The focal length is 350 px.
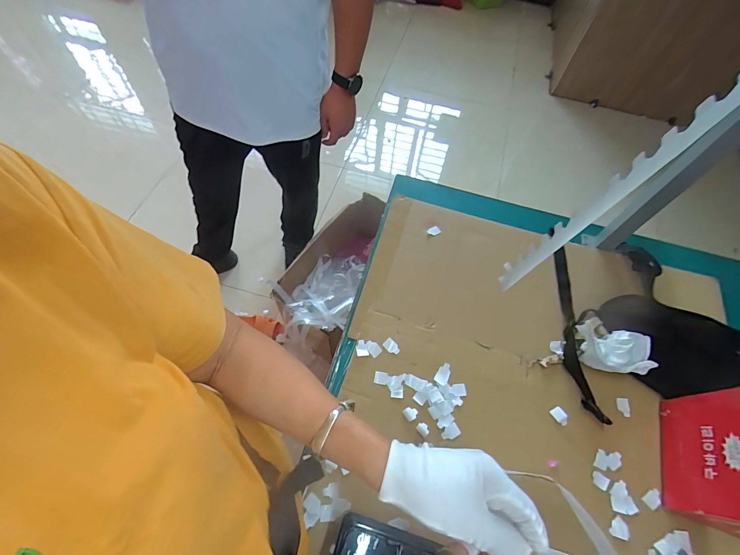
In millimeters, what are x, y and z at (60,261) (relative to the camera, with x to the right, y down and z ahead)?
(-148, -7, 166)

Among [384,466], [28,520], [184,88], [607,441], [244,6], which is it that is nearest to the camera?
[28,520]

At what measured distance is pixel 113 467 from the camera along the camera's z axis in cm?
16.0

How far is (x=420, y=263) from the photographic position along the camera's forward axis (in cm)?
65.6

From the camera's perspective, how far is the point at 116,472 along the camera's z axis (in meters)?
0.160

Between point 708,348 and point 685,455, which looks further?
point 708,348

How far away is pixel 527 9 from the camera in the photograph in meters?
2.056

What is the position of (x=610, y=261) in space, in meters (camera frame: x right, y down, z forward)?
(0.449, -0.029, 0.651)

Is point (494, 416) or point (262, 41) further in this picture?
point (262, 41)

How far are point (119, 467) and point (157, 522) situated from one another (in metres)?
0.035

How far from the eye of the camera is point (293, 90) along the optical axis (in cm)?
68.1

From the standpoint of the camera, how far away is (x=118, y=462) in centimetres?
16.3

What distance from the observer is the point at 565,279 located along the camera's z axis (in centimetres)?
63.5

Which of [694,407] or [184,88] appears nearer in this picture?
[694,407]

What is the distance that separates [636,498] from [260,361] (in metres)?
0.530

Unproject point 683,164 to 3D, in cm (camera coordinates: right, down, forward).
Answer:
(44.6, -16.1, 49.5)

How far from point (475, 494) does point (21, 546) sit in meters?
0.257

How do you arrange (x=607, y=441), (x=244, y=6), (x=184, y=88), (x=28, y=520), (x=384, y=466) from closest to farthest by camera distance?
(x=28, y=520) < (x=384, y=466) < (x=607, y=441) < (x=244, y=6) < (x=184, y=88)

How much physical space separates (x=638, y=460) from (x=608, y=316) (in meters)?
0.214

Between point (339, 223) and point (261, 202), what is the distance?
304 millimetres

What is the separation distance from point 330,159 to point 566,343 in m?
1.567

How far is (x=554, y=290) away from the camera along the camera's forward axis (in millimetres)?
583

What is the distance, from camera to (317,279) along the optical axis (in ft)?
4.074
